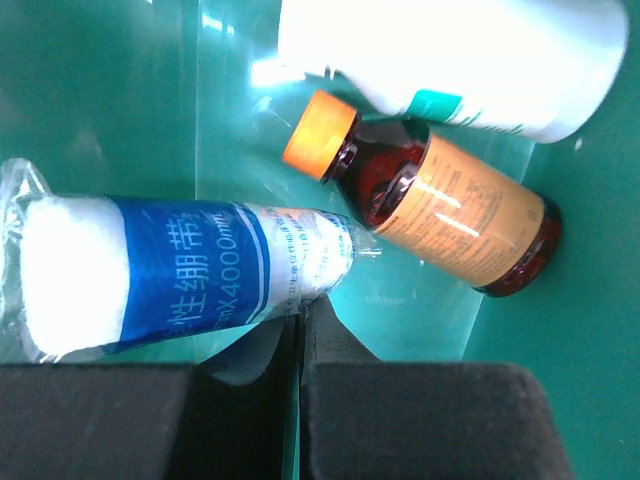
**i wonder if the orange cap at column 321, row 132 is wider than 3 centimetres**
No.

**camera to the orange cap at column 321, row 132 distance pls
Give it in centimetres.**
12.9 centimetres.

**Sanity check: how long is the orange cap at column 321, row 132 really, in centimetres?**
2.7 centimetres.

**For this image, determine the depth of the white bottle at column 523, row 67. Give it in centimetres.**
11.3 centimetres.

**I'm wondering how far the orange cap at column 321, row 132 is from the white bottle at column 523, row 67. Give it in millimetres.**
63 millimetres.

